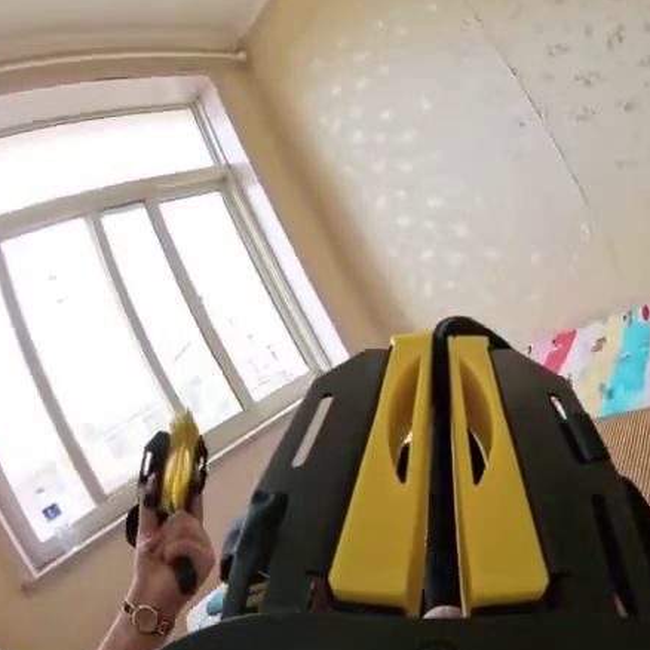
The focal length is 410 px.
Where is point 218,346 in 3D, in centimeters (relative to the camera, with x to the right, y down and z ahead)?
(-55.3, 10.7, 215.7)

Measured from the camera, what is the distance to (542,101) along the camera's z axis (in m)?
1.374

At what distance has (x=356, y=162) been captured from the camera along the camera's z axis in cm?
219.8

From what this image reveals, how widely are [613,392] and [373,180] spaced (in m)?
1.650

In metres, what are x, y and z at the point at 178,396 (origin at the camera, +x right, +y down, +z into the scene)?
(-0.706, 0.330, 1.945)

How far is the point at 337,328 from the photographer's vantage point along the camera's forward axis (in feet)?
7.661

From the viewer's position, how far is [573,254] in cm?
148.3

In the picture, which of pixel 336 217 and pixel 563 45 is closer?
pixel 563 45

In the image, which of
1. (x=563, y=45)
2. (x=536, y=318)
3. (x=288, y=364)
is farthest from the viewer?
(x=288, y=364)

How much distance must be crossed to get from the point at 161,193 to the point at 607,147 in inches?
88.17

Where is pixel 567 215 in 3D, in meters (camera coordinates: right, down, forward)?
(0.966, -0.462, 1.455)

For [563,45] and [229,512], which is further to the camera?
[229,512]

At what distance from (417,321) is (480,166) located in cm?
90.9

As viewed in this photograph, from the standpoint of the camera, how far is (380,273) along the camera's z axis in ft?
7.662

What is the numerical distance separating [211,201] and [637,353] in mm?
2348

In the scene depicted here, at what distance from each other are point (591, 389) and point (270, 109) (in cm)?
248.9

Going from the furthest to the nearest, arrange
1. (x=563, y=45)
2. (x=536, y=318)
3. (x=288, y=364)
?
(x=288, y=364) → (x=536, y=318) → (x=563, y=45)

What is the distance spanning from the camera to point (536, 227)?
5.176ft

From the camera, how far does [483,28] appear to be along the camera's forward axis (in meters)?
1.440

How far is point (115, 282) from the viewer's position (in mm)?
1993

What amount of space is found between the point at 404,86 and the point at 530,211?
0.888m

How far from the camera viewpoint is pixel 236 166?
2.484 meters
